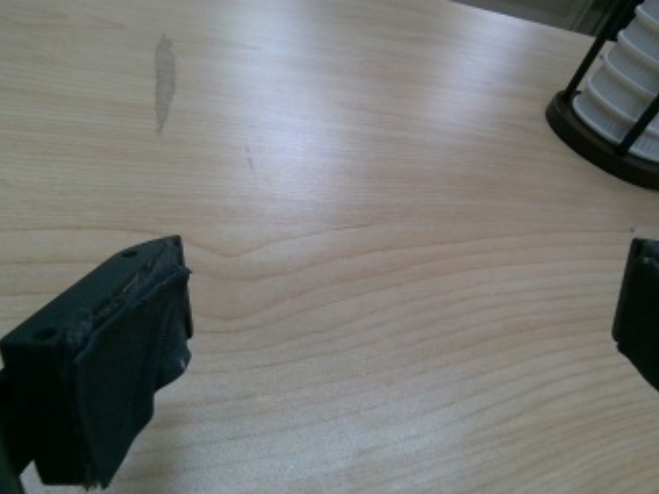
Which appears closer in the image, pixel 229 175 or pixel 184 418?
pixel 184 418

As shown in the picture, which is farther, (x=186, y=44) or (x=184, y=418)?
(x=186, y=44)

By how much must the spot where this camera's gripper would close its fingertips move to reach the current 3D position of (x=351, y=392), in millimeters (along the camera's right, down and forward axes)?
(-11, 35, 14)

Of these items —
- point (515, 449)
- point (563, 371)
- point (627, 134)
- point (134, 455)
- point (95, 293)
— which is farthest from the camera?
point (627, 134)

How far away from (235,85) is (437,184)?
112mm

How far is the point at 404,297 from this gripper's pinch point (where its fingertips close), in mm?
47

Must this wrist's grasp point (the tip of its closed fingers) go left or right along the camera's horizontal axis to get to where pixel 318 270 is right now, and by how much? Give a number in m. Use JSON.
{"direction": "left", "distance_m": 0.021}

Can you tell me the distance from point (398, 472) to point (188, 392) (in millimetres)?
58

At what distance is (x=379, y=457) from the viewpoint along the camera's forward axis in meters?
0.12

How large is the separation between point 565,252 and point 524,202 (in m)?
0.03

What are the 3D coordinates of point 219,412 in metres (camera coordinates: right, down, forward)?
(-0.027, 0.042, 0.113)

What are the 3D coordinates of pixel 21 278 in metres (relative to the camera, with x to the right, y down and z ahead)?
(-0.084, 0.009, 0.125)

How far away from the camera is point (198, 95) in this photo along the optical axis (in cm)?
21.0

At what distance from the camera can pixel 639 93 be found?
258mm

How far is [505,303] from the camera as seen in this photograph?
6.58 inches

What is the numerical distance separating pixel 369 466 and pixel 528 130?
0.25 meters

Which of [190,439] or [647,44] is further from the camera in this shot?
[647,44]

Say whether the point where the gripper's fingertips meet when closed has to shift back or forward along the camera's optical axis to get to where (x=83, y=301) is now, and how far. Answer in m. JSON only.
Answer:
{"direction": "back", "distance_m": 0.046}

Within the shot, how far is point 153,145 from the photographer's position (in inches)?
7.01

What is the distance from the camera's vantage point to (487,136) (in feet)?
0.86

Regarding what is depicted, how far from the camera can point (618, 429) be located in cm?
14.0

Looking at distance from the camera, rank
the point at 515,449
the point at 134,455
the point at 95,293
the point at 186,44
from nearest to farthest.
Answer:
1. the point at 95,293
2. the point at 134,455
3. the point at 515,449
4. the point at 186,44

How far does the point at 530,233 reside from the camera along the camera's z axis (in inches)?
8.04

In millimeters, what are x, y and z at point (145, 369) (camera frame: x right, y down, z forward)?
(-30, 20, 74)

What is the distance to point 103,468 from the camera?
6.5cm

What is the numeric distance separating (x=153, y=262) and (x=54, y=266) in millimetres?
71

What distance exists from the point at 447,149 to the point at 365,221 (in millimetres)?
89
